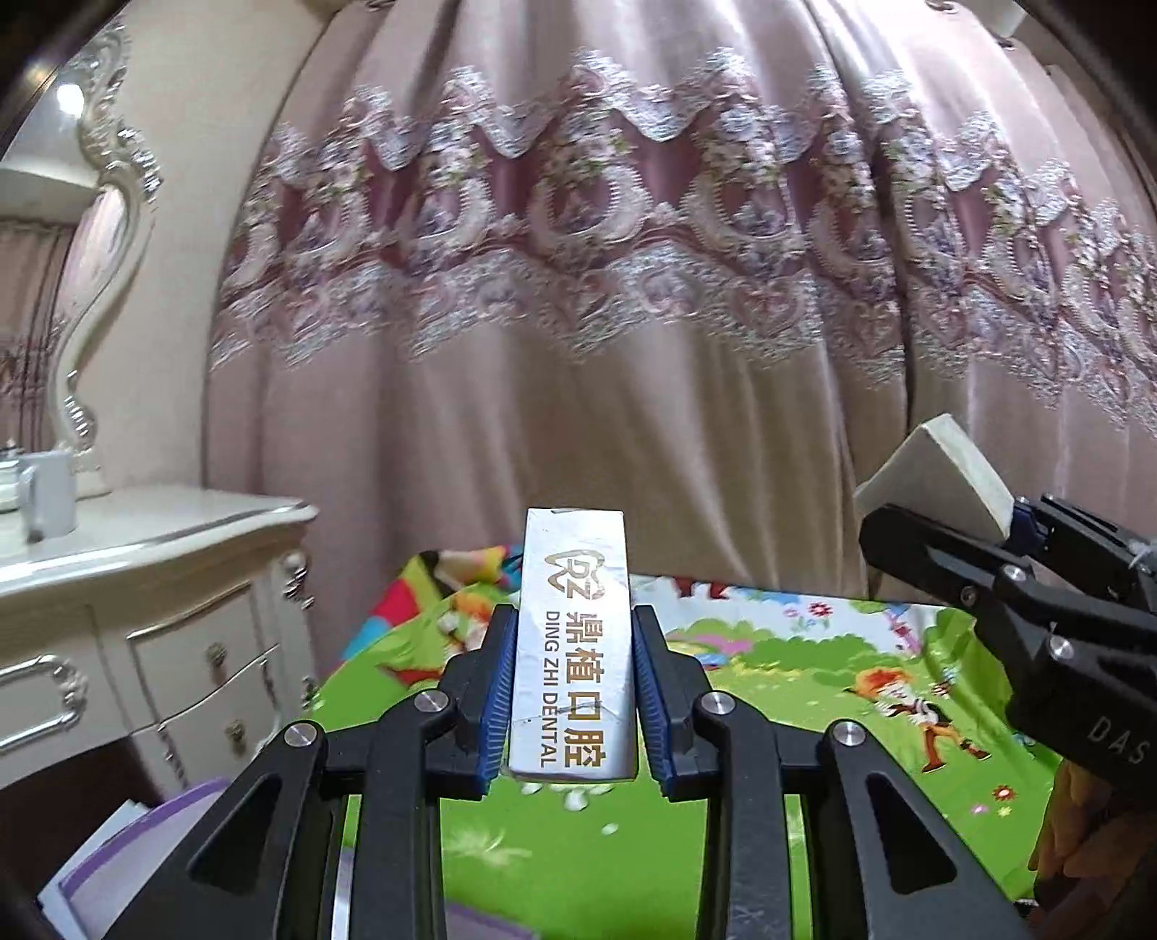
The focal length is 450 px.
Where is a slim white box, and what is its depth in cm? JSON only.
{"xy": [572, 644], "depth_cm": 11.1}
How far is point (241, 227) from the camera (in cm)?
63.1
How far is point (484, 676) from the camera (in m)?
0.091
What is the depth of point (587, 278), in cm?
64.0
